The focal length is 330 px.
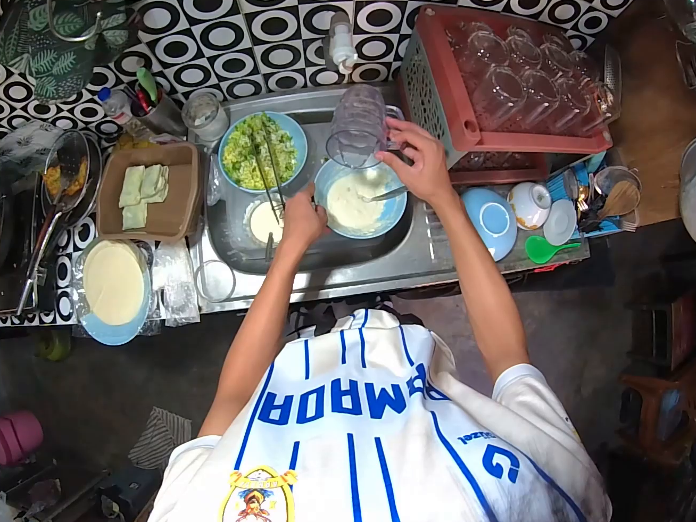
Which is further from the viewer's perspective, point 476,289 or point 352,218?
point 352,218

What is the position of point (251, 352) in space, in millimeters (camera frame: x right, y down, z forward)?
(-134, 128, 432)

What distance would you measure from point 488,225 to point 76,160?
102.8 cm

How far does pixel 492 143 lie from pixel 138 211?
2.522 feet

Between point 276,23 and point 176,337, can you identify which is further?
point 176,337

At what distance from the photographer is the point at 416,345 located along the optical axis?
432 millimetres

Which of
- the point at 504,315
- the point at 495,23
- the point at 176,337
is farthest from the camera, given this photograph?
the point at 176,337

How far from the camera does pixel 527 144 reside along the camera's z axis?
48.0 centimetres

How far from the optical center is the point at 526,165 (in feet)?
2.476

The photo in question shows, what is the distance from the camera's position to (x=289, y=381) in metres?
0.383

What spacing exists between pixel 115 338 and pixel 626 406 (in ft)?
10.060

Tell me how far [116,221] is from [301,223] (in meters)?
0.523

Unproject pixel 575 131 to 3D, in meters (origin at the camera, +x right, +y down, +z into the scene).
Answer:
(0.459, -0.259, 0.502)

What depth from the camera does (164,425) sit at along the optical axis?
1.371 meters

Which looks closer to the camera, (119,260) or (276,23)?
(276,23)

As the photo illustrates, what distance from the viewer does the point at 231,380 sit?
40.5 centimetres

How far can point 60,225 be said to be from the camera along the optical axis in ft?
1.974

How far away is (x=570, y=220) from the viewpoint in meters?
0.658

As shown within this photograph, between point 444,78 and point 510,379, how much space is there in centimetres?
45.6

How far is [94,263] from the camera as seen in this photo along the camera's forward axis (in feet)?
2.158

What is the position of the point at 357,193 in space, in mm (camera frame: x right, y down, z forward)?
(20, -141, 673)

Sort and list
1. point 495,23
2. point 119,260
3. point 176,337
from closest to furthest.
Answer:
point 495,23 < point 119,260 < point 176,337

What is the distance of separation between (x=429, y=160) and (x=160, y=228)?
61.7 cm
